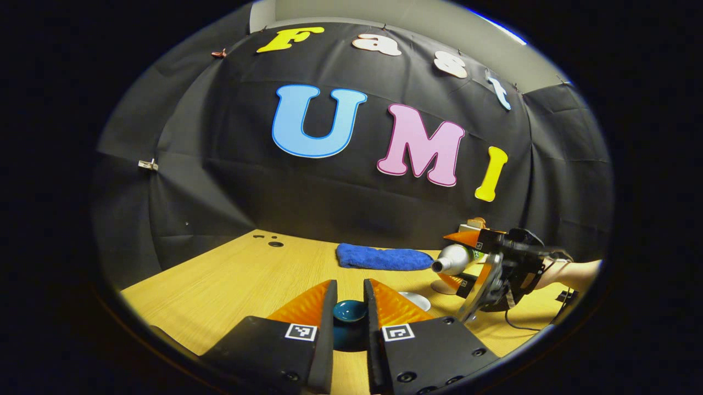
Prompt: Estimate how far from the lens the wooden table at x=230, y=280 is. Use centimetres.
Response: 26.8 cm.

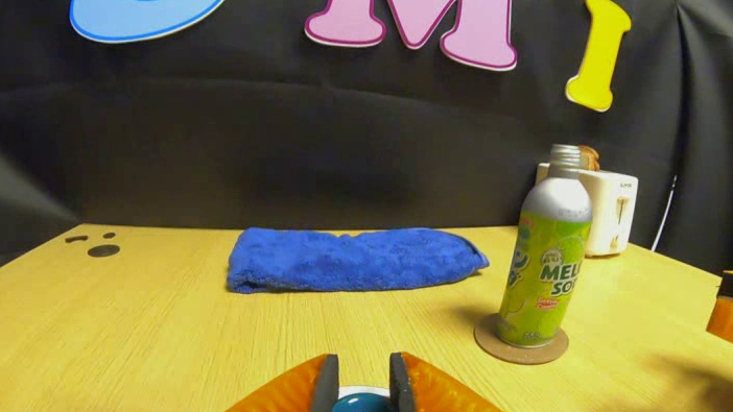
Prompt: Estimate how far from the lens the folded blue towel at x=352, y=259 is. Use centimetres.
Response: 40.5 cm.

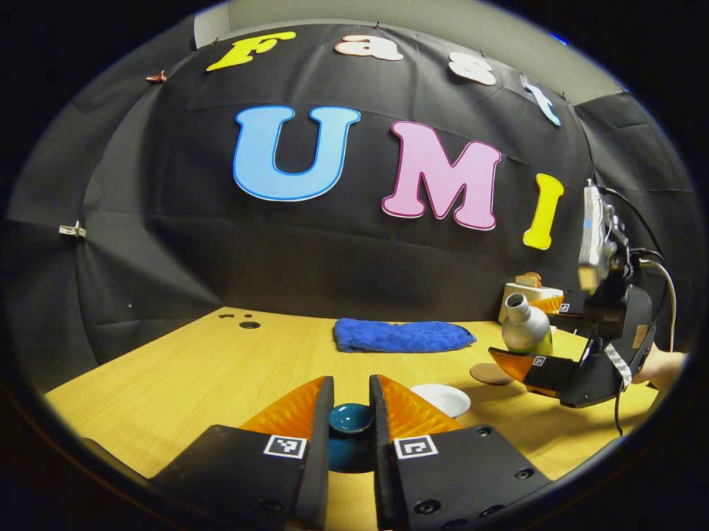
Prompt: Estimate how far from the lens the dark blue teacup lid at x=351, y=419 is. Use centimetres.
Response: 9.2 cm.

